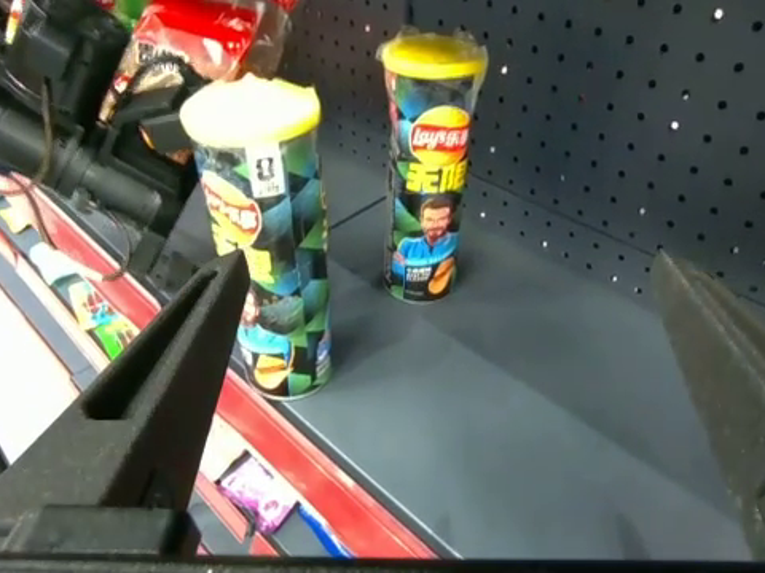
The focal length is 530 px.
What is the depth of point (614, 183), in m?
0.441
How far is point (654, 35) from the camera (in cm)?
36.7
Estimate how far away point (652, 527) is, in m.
0.323
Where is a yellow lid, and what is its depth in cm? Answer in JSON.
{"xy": [246, 112], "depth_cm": 25.1}
